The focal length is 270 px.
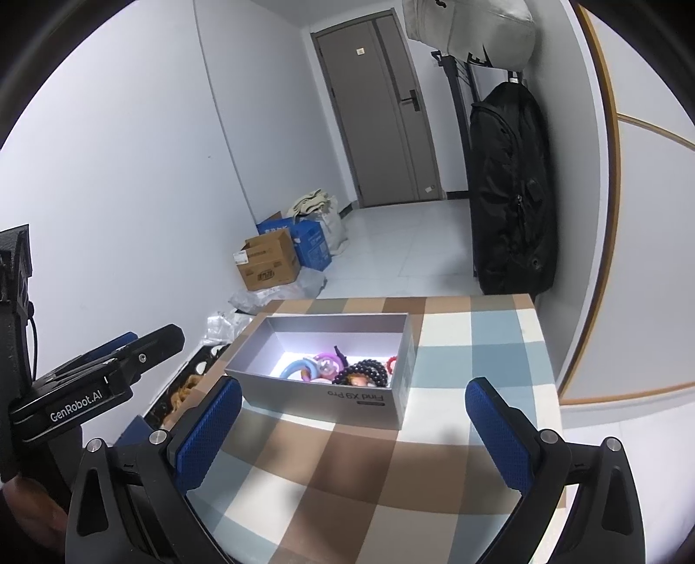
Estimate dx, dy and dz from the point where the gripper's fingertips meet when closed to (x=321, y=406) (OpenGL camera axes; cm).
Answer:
(-3.2, -6.0, -10.1)

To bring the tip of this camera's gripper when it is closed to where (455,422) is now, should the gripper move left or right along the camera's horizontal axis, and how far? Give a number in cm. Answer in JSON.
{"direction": "right", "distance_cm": 8.8}

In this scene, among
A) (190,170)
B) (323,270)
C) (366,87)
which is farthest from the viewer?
(366,87)

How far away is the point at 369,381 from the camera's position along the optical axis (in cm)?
25.9

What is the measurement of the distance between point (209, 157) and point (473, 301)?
1332 millimetres

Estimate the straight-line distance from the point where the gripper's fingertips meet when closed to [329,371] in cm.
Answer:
17.1

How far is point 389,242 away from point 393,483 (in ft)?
5.354

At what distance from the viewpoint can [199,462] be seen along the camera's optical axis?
63 mm

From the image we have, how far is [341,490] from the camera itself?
180mm

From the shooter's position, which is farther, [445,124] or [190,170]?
[445,124]

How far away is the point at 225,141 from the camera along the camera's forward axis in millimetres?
1119

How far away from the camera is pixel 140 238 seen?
78.4cm

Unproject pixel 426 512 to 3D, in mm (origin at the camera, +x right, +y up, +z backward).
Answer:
(53, -157, -148)

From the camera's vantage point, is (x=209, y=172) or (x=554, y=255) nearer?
(x=554, y=255)

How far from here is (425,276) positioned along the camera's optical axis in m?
1.261

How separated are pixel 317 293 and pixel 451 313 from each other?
1036 millimetres

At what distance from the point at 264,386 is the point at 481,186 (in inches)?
18.31

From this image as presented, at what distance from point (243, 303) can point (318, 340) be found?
3.338 feet

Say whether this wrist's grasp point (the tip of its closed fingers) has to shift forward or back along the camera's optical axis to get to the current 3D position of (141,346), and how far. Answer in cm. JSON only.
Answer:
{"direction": "back", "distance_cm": 1.9}

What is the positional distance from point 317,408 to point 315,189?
2.047 metres

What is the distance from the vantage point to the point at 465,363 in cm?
26.4

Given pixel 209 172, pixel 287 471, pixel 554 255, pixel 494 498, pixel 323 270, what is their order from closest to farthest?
pixel 494 498, pixel 287 471, pixel 554 255, pixel 209 172, pixel 323 270

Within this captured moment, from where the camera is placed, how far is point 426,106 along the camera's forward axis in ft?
5.985

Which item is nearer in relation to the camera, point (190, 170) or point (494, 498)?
point (494, 498)

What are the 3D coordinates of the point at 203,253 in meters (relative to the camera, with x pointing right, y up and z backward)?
(-0.702, 0.222, -1.081)

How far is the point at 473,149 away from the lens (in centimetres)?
45.4

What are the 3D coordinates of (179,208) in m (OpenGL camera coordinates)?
(-0.769, 0.406, -0.939)
